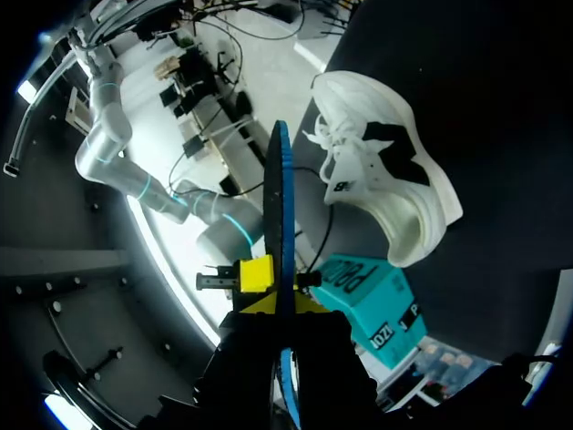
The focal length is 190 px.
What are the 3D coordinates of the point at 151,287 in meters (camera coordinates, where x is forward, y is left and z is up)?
(2.471, 2.257, -1.190)

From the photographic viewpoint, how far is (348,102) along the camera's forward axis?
20.2cm

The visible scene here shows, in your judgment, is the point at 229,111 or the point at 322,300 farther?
the point at 229,111

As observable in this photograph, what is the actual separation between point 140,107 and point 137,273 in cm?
370.0

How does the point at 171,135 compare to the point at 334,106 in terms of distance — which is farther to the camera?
the point at 171,135

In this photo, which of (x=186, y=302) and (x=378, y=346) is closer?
(x=378, y=346)

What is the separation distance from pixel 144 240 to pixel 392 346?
10.700 feet

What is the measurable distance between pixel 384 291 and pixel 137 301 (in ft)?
11.45

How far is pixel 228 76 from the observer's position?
95.93 inches

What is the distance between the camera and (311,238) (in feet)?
3.03

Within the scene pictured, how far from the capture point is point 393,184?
0.577ft

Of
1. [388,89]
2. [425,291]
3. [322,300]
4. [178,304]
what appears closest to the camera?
[388,89]

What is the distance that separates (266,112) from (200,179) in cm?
167.5

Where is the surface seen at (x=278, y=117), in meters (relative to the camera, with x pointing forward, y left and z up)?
(2.111, 0.098, 1.169)

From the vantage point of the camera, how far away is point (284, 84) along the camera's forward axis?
61.28 inches

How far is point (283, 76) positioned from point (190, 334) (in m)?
3.84

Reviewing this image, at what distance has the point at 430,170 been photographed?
7.17 inches

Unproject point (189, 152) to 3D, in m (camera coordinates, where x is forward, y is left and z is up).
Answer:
(2.834, 1.621, 1.061)

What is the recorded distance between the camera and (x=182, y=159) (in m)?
3.11

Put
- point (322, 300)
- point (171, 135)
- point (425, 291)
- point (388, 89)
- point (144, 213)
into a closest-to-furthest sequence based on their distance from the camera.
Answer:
1. point (388, 89)
2. point (425, 291)
3. point (322, 300)
4. point (144, 213)
5. point (171, 135)

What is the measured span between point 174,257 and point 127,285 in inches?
41.91

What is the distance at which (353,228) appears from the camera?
0.50m

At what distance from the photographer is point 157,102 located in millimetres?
3085
